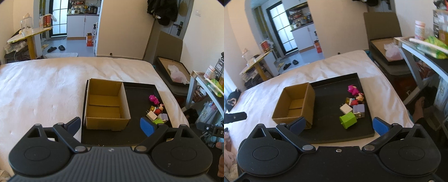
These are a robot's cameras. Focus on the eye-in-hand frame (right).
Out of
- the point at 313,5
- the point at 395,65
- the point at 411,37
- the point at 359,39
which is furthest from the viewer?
the point at 359,39

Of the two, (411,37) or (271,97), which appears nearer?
(411,37)

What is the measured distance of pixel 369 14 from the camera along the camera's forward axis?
69.9 cm

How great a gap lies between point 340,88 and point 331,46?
1.336m

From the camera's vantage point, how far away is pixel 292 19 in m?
2.271

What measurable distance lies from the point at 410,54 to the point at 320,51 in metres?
2.144

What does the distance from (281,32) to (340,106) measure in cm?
336.3

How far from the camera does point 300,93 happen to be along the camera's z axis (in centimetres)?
49.0

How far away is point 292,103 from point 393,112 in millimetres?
474

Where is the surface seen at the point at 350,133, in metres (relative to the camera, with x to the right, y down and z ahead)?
(0.042, 0.146, 0.347)

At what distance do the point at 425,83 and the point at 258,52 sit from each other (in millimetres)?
2318

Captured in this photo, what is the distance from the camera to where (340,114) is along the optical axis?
16.31 inches

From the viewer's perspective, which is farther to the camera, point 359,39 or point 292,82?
point 359,39

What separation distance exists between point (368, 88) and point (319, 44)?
2.025 m

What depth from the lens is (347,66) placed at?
0.679 metres

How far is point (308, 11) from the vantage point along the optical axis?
88.86 inches

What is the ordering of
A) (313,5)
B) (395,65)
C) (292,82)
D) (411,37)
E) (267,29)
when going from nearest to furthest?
(411,37), (395,65), (292,82), (313,5), (267,29)

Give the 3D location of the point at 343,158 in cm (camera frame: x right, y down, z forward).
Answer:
(0.3, 3.5, 4.8)

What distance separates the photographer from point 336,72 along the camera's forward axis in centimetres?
65.9

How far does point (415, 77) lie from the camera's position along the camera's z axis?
0.479 metres

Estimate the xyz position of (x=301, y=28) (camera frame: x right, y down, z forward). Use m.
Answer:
(-0.951, -1.664, 2.216)

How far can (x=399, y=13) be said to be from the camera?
65.7 centimetres

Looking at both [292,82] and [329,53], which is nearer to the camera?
[292,82]
